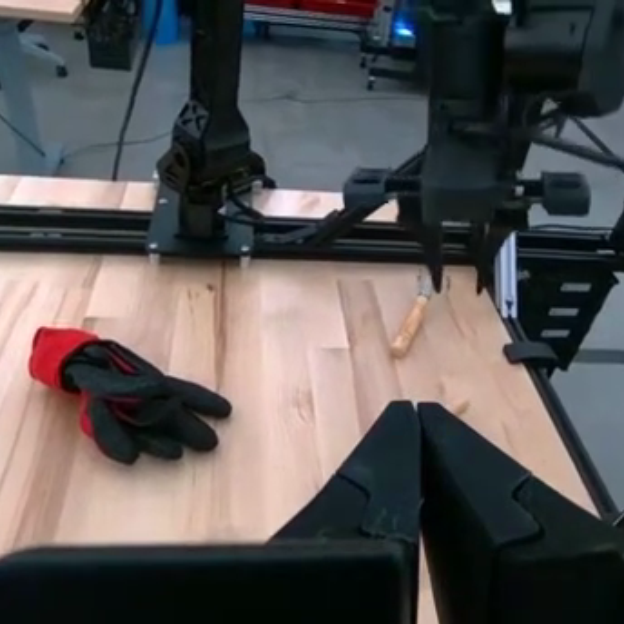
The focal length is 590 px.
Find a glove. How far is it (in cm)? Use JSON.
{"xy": [138, 405], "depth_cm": 47.7}
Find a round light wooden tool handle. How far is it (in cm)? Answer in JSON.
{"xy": [414, 320], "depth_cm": 66.5}
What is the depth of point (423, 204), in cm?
39.7
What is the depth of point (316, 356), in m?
0.622
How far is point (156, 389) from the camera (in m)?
0.480
